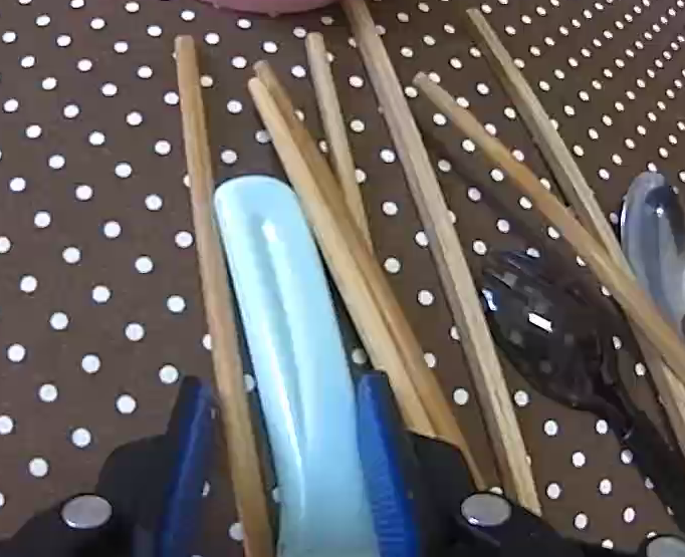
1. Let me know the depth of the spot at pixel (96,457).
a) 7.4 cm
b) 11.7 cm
b) 11.7 cm
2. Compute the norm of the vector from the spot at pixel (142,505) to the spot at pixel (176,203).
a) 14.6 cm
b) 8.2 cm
b) 8.2 cm
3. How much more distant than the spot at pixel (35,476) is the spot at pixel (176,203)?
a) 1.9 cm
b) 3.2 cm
b) 3.2 cm
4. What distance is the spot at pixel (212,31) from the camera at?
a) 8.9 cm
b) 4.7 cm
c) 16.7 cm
c) 16.7 cm
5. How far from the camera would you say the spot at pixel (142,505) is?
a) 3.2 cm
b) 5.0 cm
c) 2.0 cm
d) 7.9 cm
d) 7.9 cm
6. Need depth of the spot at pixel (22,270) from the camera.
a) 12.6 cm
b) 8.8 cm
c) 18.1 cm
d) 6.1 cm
a) 12.6 cm
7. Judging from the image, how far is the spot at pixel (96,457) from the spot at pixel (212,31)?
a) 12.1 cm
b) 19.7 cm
a) 12.1 cm
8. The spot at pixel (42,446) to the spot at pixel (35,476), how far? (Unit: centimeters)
0.7 cm
